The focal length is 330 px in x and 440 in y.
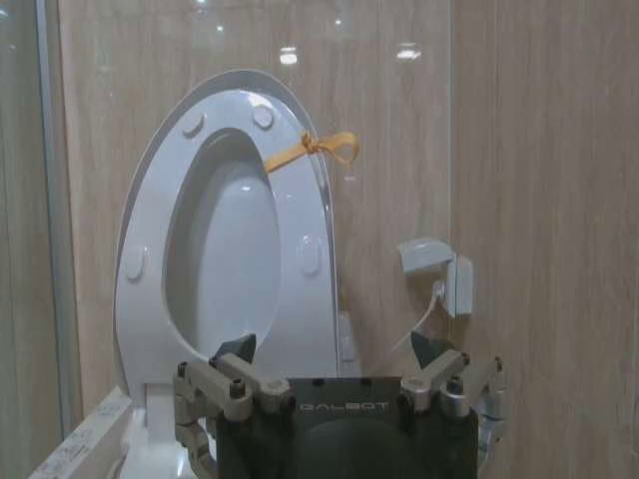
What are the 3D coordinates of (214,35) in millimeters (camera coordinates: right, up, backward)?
(-299, 428, -857)

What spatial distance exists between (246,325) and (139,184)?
27.3 cm

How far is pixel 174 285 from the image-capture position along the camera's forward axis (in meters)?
0.570

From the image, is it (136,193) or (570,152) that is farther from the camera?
(136,193)

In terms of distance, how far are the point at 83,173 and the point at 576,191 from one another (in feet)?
3.558

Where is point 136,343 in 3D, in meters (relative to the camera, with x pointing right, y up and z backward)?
(-0.314, -0.119, -0.532)

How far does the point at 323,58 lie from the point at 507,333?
65.2 cm

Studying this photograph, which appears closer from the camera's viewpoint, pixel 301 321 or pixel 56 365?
pixel 301 321

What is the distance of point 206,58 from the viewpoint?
0.860 metres

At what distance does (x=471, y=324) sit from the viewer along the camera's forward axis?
70.0cm

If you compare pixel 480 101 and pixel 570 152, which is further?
pixel 480 101

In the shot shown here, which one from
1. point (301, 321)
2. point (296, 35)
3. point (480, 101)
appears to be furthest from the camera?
point (296, 35)

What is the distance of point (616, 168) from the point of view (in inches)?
12.34

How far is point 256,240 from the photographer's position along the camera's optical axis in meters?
0.603

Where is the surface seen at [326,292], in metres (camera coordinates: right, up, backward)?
(0.002, -0.052, -0.500)

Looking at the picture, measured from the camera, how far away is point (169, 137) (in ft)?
1.928

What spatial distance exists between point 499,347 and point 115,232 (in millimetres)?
938

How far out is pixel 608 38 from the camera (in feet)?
1.066

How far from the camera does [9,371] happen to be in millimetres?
761

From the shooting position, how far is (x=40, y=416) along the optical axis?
0.823 metres

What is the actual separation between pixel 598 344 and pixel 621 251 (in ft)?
0.253

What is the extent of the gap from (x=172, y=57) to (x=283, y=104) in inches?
18.61

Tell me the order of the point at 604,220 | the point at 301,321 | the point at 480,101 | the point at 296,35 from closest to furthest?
the point at 604,220, the point at 301,321, the point at 480,101, the point at 296,35
